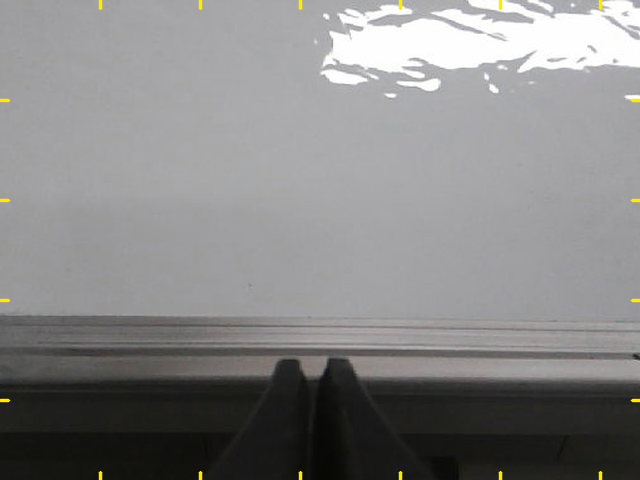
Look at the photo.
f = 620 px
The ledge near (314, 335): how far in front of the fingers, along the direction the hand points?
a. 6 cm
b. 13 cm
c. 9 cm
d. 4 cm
a
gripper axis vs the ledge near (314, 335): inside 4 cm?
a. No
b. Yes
b
